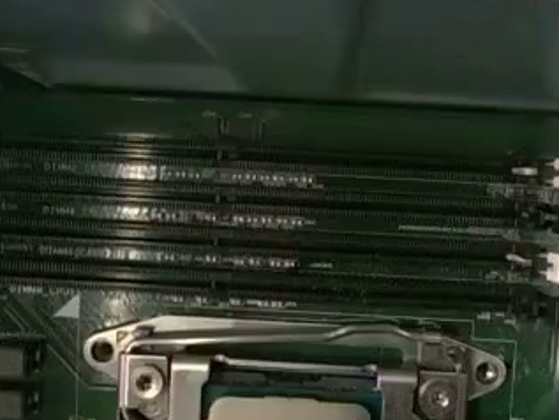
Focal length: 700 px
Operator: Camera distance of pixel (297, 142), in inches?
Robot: Estimated at 6.7 inches.
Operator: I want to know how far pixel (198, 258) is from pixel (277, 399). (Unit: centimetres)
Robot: I get 3.9 centimetres.
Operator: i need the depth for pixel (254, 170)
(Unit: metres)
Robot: 0.171 metres.
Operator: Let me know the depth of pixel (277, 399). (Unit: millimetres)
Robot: I'd say 168 millimetres.
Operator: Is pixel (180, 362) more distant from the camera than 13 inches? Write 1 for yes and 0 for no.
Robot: 0
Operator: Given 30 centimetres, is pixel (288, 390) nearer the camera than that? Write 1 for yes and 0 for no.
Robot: 1
